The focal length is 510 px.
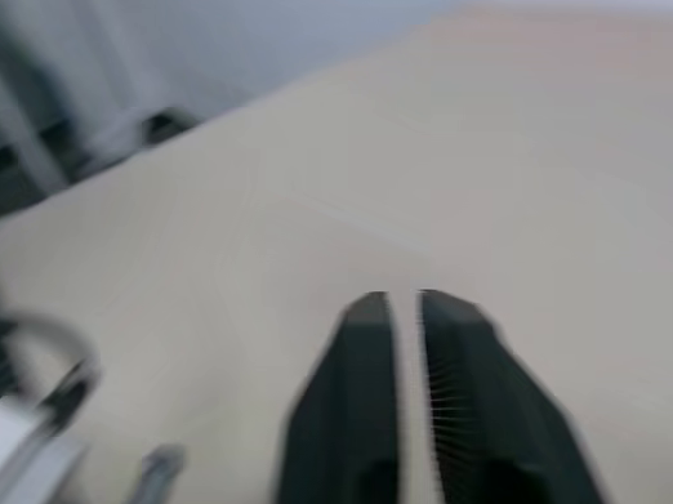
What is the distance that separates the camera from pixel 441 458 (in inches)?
2.97

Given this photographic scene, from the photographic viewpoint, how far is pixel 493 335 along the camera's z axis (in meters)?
0.079

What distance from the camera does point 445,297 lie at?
0.299 ft

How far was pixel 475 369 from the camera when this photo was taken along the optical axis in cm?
7.1
